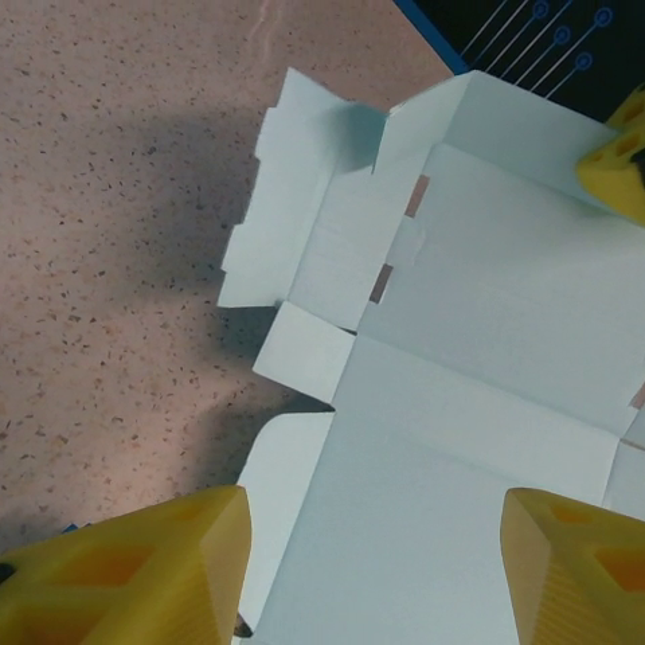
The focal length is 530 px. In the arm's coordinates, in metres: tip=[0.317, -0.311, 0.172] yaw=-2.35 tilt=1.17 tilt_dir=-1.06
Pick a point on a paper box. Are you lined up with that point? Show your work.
Paper box: at (516, 296)
Spot straight below the gripper: (157, 604)
Offset right in the picture ≈ 0.113 m
Offset up in the picture ≈ 0.130 m
Picture right, in the arm's axes = (cos(yaw), sin(yaw)) = (cos(-2.35), sin(-2.35)) = (-0.703, -0.711)
Picture up, in the arm's axes = (-sin(yaw), cos(yaw)) = (0.711, -0.703)
Move = offset right × picture right + offset up × picture up = 0.113 × (-0.703, -0.711) + 0.130 × (0.711, -0.703) = (0.013, -0.172) m
Goal = tip + move = (0.317, -0.311) + (0.013, -0.172) = (0.330, -0.483) m
Distance to move = √(0.013² + (-0.172)²) = 0.172 m
Lined up (within 0.02 m)? 0.172 ≥ 0.02, so no
